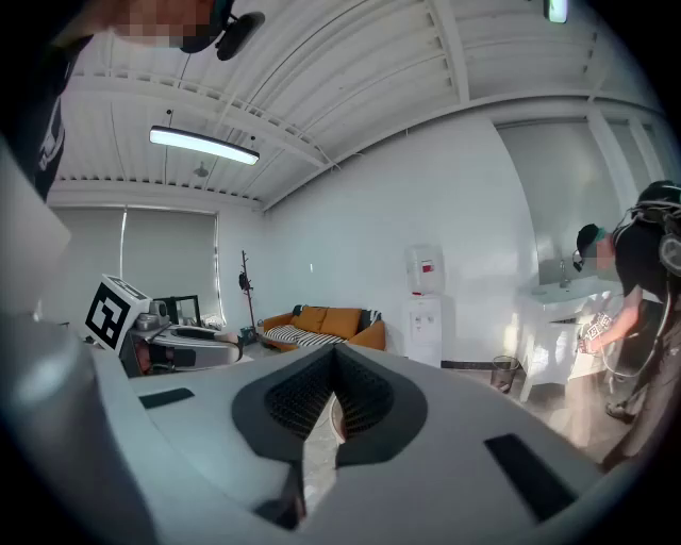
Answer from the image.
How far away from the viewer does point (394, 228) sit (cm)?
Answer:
173
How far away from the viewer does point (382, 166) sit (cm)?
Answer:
177
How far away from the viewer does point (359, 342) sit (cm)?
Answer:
140
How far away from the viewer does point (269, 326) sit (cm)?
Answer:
232
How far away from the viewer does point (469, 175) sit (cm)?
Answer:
119
